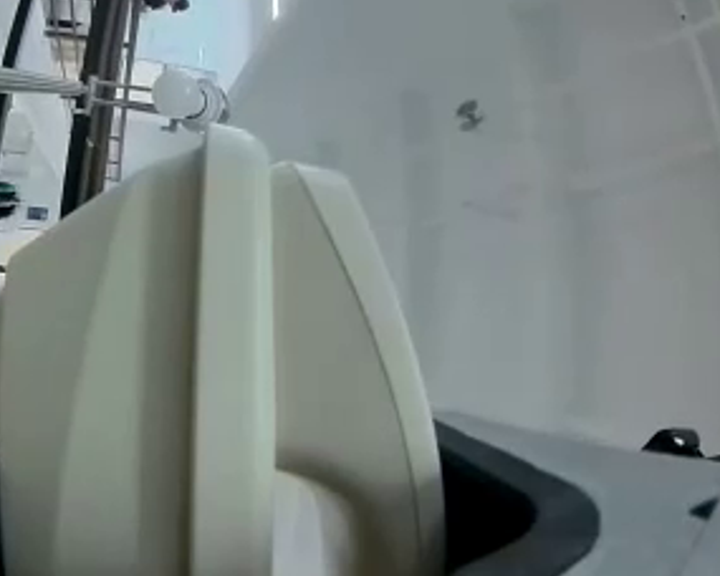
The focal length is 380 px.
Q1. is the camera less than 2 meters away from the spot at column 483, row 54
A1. No

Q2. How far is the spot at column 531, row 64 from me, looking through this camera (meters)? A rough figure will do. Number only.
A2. 2.47

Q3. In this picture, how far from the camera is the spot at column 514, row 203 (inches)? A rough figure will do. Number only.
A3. 111

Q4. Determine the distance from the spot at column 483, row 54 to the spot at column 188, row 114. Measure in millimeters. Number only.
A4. 3047

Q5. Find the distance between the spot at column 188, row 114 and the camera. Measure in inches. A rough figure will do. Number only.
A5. 13

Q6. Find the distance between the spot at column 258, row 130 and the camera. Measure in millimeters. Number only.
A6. 4462

